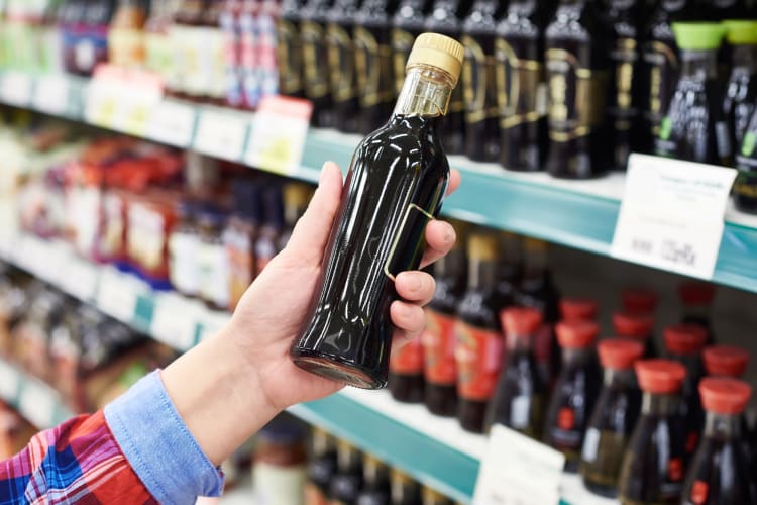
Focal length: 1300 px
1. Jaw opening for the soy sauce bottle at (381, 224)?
approx. 0.053 metres
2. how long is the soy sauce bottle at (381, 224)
approx. 0.222 metres
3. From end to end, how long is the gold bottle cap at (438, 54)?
approx. 0.031 metres
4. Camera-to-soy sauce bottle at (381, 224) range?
approx. 0.803 metres
